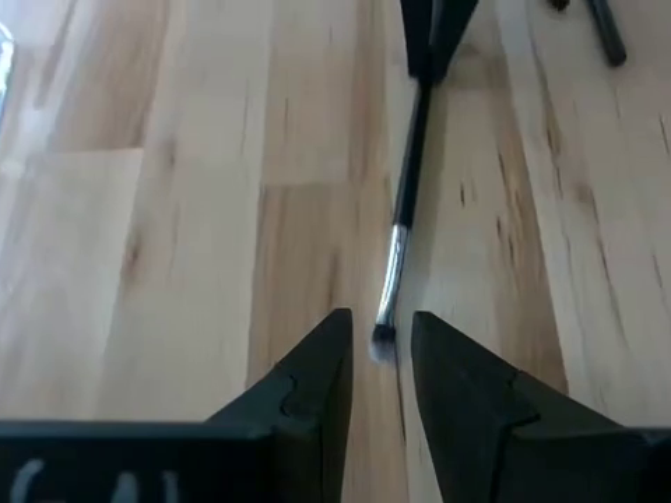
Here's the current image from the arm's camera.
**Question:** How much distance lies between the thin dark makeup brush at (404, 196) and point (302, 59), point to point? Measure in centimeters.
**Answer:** 7.2 cm

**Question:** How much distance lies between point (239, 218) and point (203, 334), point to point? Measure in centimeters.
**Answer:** 3.9 cm

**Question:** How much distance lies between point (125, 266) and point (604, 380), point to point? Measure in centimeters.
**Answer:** 14.5 cm

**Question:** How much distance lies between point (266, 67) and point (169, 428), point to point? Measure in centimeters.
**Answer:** 16.2 cm

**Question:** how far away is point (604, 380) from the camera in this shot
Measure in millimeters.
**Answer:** 117 mm

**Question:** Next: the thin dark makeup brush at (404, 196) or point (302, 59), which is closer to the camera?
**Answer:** the thin dark makeup brush at (404, 196)

